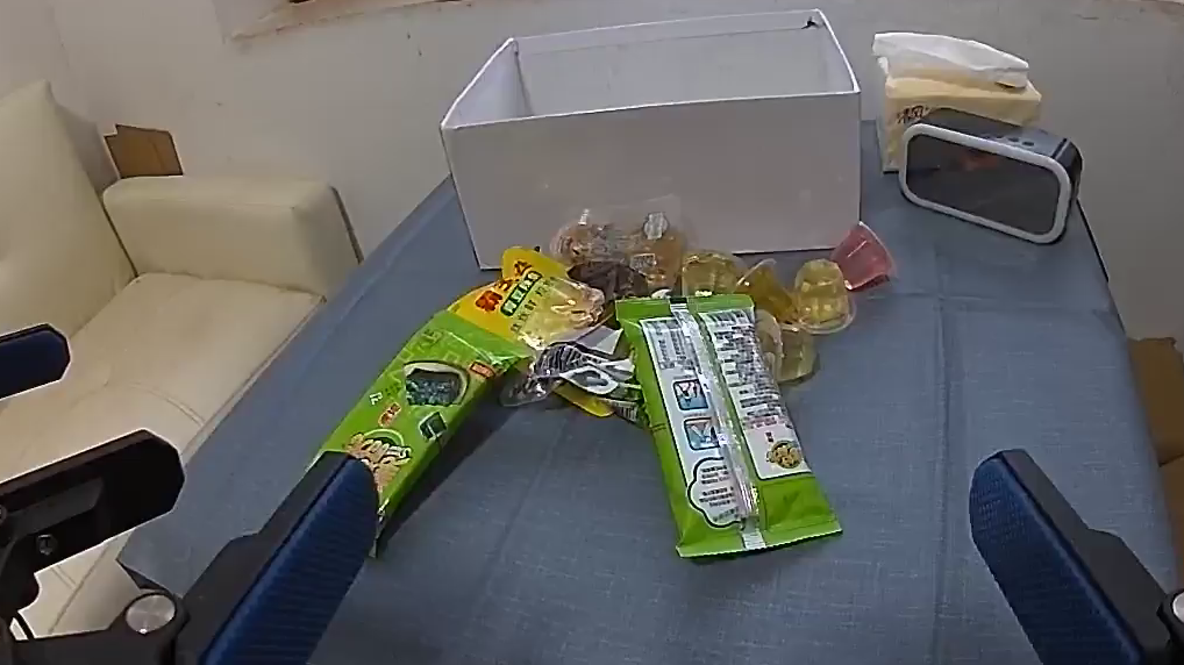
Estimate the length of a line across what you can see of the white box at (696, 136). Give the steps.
True size ≈ 28.2 cm
Edges: (446, 151), (859, 127)
Apparent size = √((859 − 446)² + (151 − 127)²) = 414 px
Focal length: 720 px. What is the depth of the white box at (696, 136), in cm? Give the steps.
Distance = focal length × true size ÷ apparent size = 720 × 28.2 ÷ 414 = 49.0 cm
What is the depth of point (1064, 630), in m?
0.076
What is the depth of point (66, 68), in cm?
106.3
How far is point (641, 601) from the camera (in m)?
0.298
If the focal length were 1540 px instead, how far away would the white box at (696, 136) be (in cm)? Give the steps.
Distance = focal length × true size ÷ apparent size = 1540 × 28.2 ÷ 414 = 104.9 cm
